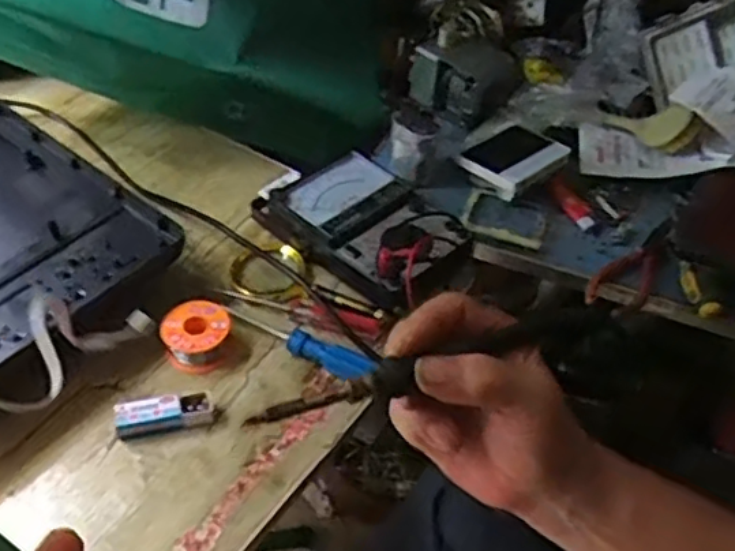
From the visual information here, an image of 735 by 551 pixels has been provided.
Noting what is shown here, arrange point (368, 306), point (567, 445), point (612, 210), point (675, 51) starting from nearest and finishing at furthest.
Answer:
point (567, 445)
point (368, 306)
point (612, 210)
point (675, 51)

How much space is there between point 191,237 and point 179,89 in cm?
16.3

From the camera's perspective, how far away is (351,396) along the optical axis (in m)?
0.375

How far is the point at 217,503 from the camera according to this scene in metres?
0.545

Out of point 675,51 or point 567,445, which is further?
point 675,51

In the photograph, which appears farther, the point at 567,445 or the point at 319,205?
the point at 319,205

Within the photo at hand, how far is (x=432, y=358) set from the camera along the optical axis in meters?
0.376

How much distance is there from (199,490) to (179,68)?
418 mm

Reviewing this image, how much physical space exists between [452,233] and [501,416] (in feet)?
1.036

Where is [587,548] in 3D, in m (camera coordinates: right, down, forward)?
(0.123, 0.153, 0.433)

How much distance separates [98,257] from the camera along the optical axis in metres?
0.639

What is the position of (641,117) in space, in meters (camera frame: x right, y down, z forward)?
(0.306, -0.176, 0.864)

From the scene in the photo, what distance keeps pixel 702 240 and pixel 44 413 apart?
626 millimetres

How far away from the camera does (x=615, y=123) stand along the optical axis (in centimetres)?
85.7

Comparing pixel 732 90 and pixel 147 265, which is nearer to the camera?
pixel 147 265

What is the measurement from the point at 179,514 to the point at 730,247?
58.2 centimetres

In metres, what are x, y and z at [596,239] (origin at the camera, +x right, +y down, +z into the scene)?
(0.231, -0.037, 0.780)

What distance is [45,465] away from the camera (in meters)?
0.562

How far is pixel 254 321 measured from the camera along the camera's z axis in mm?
659

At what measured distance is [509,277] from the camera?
0.771m

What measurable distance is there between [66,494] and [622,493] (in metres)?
0.379

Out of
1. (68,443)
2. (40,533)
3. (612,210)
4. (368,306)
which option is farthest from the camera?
(612,210)

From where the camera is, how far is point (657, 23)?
2.938ft
